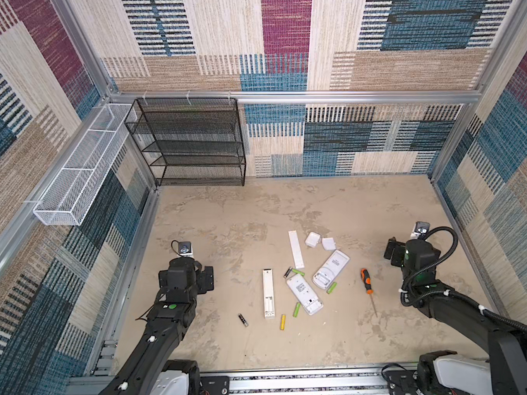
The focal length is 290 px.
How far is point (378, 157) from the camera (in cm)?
122.2
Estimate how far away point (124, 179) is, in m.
1.057
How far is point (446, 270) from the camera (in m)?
0.973
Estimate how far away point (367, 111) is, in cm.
106.0
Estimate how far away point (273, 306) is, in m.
0.874
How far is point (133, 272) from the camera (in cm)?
99.5
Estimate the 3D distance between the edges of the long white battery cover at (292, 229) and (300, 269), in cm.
15.4
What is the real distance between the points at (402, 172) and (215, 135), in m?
0.803
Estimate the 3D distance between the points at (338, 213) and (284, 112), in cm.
42.7
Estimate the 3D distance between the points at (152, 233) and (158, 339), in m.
0.617
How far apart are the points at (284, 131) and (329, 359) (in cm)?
78.2
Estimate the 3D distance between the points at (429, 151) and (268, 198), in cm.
68.6
